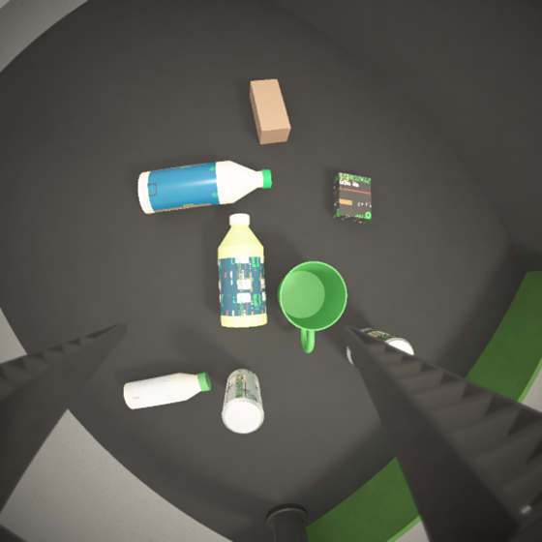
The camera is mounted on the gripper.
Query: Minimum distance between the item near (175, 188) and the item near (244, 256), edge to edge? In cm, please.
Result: 2.4 cm.
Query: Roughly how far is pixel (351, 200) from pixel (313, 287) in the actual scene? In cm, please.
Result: 16.3 cm.
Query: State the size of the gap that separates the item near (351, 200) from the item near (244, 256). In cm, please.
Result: 13.9 cm.
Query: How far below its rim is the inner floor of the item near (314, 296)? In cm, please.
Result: 8.2 cm.
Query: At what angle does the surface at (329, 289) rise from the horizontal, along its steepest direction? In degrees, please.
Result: 85 deg.
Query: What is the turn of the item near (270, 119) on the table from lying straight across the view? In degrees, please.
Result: 79 deg.
